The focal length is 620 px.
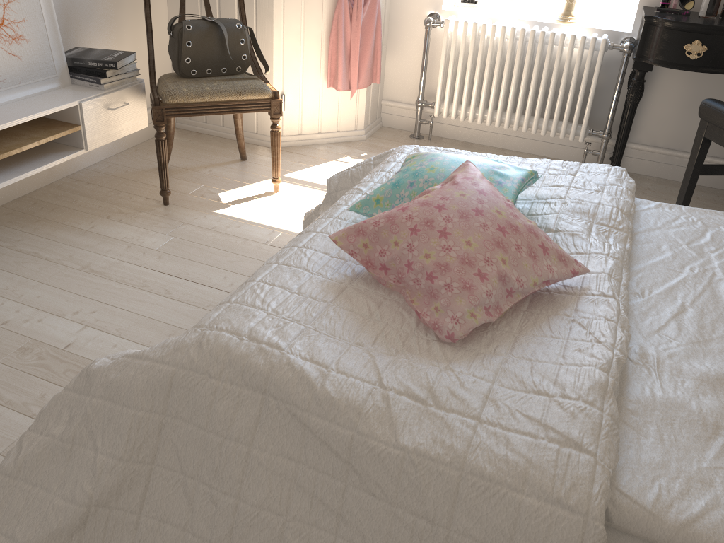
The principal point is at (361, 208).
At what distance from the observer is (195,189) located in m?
2.73

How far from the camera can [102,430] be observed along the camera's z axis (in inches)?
40.8

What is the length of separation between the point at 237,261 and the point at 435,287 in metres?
1.27

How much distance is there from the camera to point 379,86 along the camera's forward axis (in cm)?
354

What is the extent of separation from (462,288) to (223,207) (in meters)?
1.70

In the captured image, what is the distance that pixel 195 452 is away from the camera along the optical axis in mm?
995

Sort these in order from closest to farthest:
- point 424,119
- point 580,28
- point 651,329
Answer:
point 651,329
point 580,28
point 424,119

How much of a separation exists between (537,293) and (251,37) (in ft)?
6.23

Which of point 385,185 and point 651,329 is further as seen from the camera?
point 385,185

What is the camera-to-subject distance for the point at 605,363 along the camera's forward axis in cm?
97

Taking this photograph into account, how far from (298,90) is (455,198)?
2.12 metres

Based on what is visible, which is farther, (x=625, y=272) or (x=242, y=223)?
(x=242, y=223)

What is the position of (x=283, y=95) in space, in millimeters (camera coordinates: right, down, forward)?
(-397, -572, 3143)

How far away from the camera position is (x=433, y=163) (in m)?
1.46

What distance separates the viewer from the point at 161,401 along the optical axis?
1.02m

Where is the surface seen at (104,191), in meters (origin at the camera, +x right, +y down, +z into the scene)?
(-1.10, -0.07, 2.66)

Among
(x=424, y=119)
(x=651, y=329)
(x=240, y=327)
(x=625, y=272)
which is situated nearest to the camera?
(x=240, y=327)

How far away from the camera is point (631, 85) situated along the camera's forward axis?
2.83 m

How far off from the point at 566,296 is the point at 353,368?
46cm

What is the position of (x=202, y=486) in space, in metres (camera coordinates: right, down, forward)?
(-0.25, 0.44, 0.99)

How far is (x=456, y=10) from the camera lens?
10.8 ft

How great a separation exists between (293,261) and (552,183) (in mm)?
768
